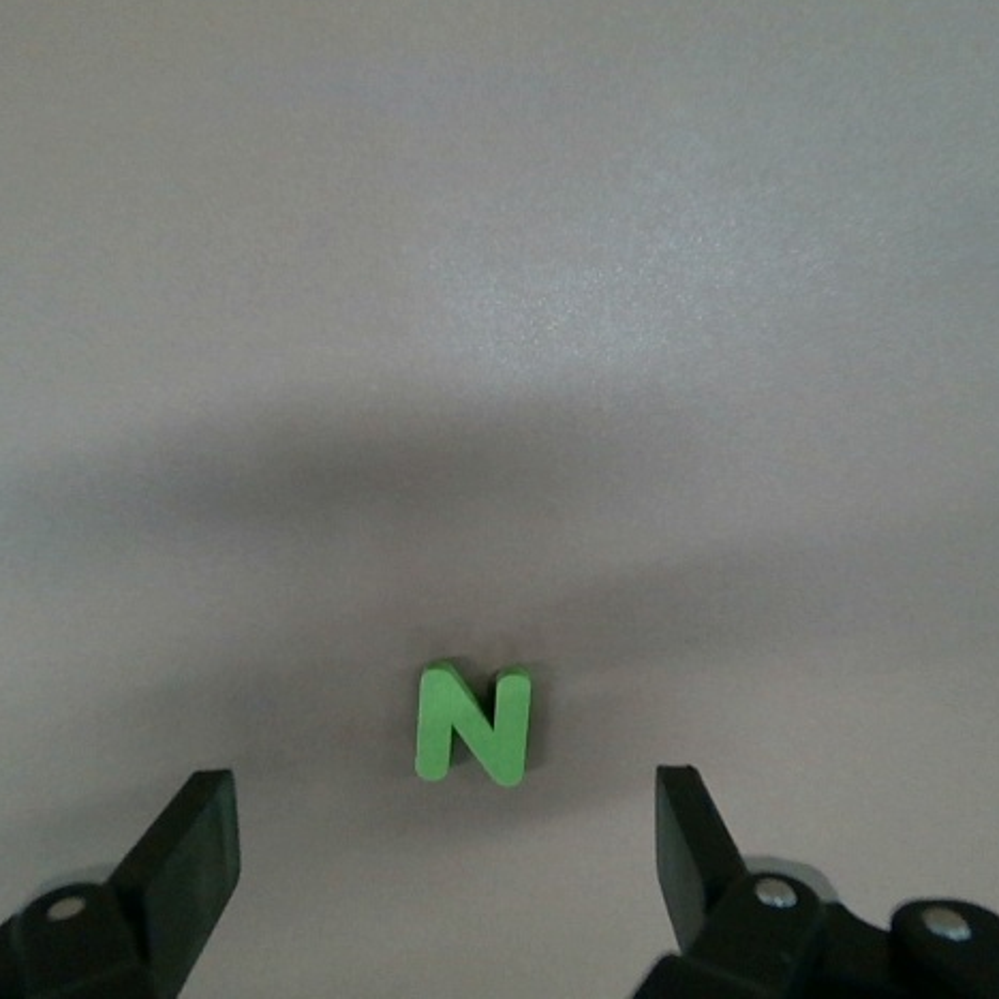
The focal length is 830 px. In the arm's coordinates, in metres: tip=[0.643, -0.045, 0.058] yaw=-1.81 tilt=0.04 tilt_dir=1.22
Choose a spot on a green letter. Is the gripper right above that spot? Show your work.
Green letter: pixel (450, 711)
Where the gripper would land: (465, 687)
Offset right in the picture ≈ -0.005 m
Offset up in the picture ≈ -0.006 m
Picture right, in the arm's axes = (cos(yaw), sin(yaw)) = (cos(-1.81), sin(-1.81)) = (-0.237, -0.972)
Picture up, in the arm's axes = (-sin(yaw), cos(yaw)) = (0.972, -0.237)
Move = offset right × picture right + offset up × picture up = -0.005 × (-0.237, -0.972) + (-0.006) × (0.972, -0.237) = (-0.005, 0.006) m
Target = tip + move = (0.643, -0.045) + (-0.005, 0.006) = (0.638, -0.039) m
Length of the move = √((-0.005)² + 0.006²) = 0.008 m
Lined up (within 0.02 m)? 0.008 < 0.02, so yes
